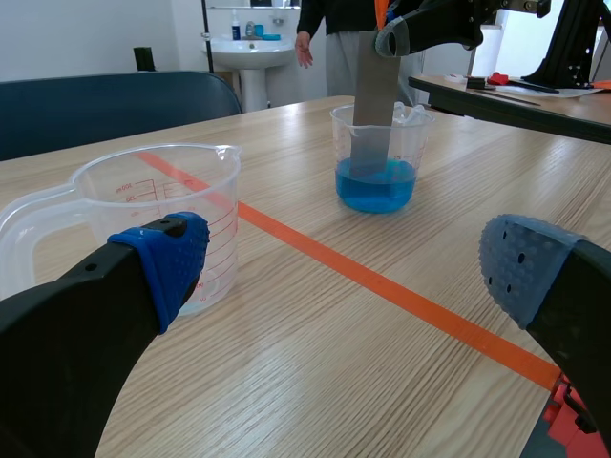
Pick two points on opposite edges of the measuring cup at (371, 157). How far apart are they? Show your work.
Physical span: about 7.6 cm
Edge pixels: (337, 160), (421, 155)
Span in pixels = sqrt((421 - 337)^2 + (160 - 155)^2) = 84 px
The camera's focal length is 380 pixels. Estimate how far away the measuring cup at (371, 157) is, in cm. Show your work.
Distance from the camera = focal length * physical span / span in pixels = 380 * 7.6 / 84 = 34.4 cm
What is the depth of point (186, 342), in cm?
21.6
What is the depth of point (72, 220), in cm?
17.9
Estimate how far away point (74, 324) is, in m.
0.066
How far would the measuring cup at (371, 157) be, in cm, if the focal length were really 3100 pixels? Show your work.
Distance from the camera = focal length * physical span / span in pixels = 3100 * 7.6 / 84 = 280.5 cm
